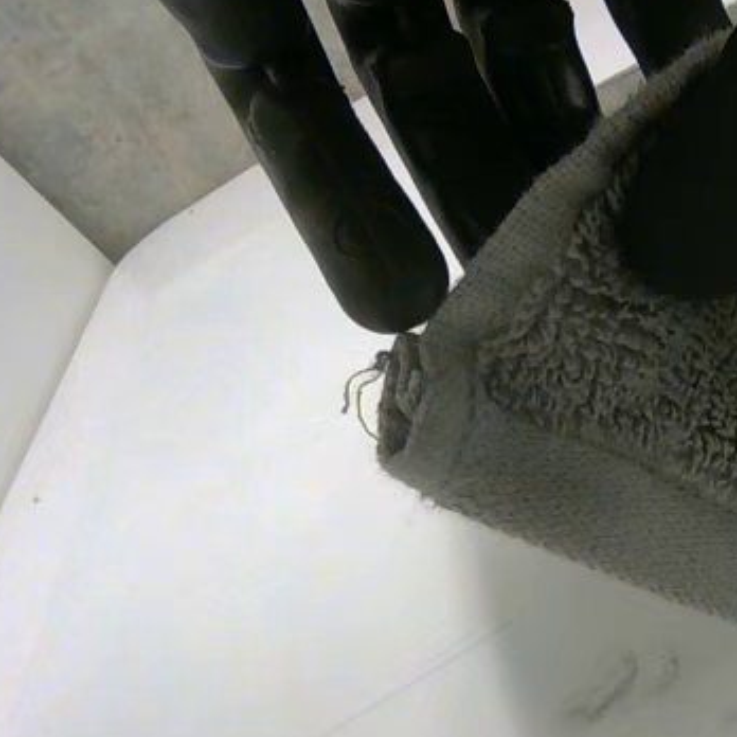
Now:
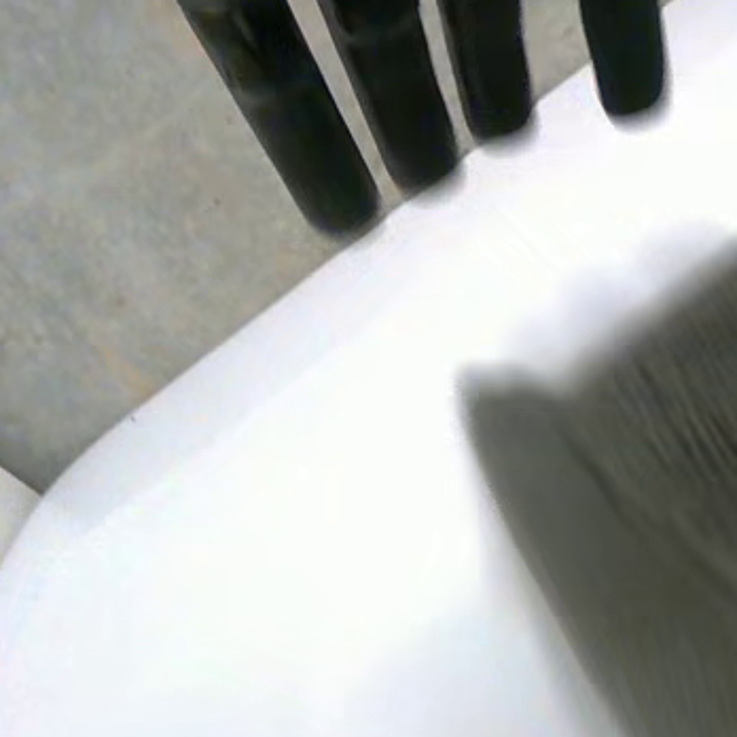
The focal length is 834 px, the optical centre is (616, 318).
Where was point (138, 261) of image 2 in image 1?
[203, 84]
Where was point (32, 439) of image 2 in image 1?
[107, 220]
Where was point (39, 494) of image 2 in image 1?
[113, 263]
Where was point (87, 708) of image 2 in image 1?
[220, 355]
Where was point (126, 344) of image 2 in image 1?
[187, 151]
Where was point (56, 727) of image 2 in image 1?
[197, 367]
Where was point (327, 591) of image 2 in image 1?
hidden
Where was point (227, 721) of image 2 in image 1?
[331, 341]
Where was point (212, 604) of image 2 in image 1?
[304, 298]
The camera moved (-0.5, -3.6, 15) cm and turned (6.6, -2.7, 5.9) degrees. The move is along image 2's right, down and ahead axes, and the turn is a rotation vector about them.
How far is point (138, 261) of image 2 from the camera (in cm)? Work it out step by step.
In image 1: (203, 84)
Lens distortion: small
With the camera's turn undone = (203, 84) rotated by (-6.6, 2.7, -5.9) degrees = (243, 228)
Parallax in x = 243 - 138 = 105 px
Pixels from centre = 243 - 616 = -373 px
Depth = (focal length * move right - pixels from centre * move ahead) / parallax = (834 * (-0.5) - (-373) * 15) / 105 = (-417 - (-5595)) / 105 = 5178 / 105 = 49.3 cm
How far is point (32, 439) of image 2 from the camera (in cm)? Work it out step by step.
In image 1: (107, 220)
Lens distortion: small
With the camera's turn undone = (107, 220) rotated by (-6.6, 2.7, -5.9) degrees = (159, 367)
Parallax in x = 159 - 32 = 127 px
Pixels from centre = 159 - 616 = -457 px
Depth = (focal length * move right - pixels from centre * move ahead) / parallax = (834 * (-0.5) - (-457) * 15) / 127 = (-417 - (-6855)) / 127 = 6438 / 127 = 50.7 cm
